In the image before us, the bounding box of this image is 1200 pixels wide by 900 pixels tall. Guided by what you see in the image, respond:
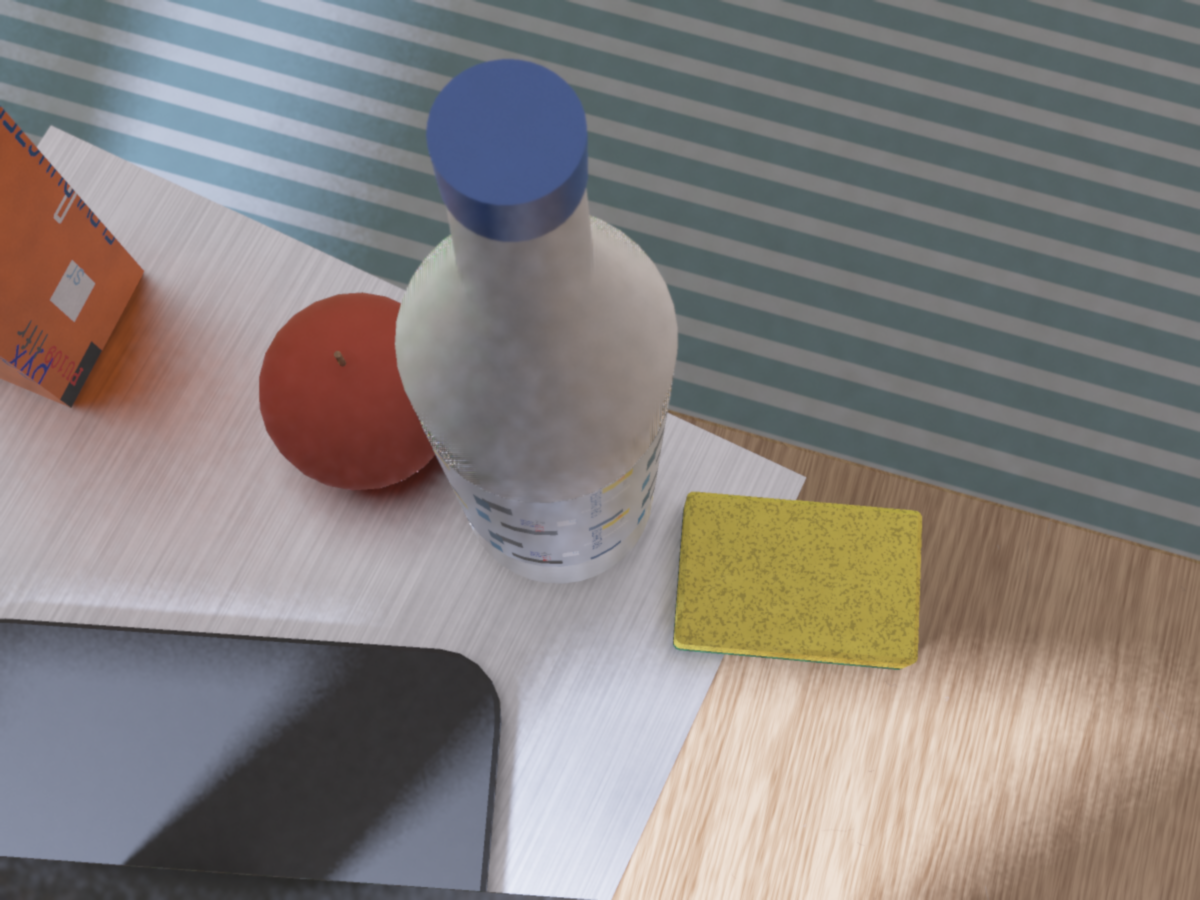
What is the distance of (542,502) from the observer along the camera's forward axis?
1.273 ft

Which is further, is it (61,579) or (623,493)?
(61,579)

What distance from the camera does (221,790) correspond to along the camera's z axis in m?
0.504

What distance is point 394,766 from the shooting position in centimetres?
50.6

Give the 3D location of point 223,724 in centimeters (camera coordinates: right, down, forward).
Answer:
(-14.2, 10.4, 51.0)

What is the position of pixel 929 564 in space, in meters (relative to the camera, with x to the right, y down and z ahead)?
(0.131, 0.045, 0.536)

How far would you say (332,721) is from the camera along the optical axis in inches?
20.09

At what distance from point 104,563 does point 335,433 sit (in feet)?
0.411

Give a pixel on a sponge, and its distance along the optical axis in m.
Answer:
(799, 581), 0.508 m

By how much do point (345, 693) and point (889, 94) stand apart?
1.274 meters

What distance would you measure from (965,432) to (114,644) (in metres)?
1.141

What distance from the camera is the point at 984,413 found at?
149.5 cm

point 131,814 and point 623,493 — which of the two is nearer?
point 623,493

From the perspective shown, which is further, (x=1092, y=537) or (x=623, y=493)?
(x=1092, y=537)

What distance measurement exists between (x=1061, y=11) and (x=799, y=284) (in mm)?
479

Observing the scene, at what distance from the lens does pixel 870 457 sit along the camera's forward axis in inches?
58.37

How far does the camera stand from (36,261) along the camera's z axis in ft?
1.592

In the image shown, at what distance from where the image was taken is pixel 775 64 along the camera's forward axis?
1604 mm
